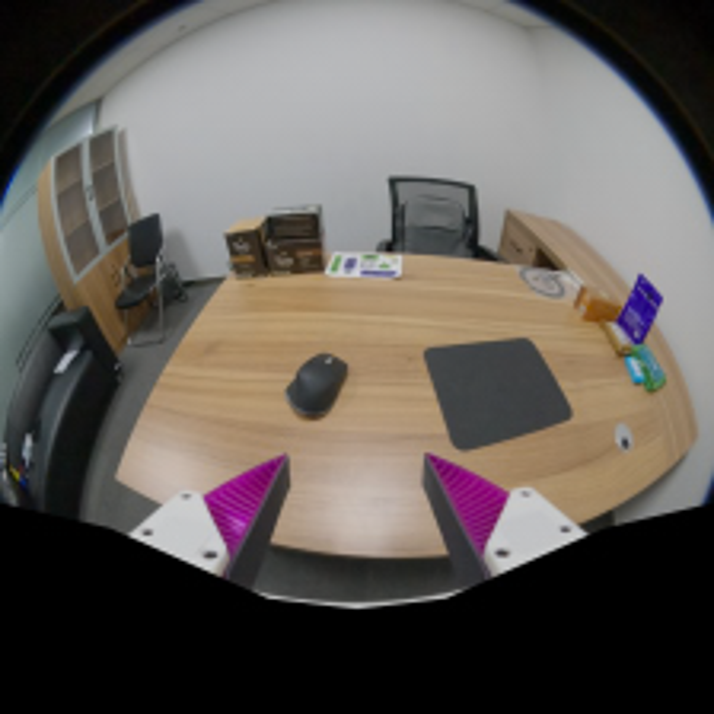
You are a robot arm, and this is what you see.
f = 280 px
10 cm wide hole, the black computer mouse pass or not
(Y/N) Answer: Y
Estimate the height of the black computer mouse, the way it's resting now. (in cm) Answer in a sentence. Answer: As it sits, the black computer mouse is 4.7 cm tall.
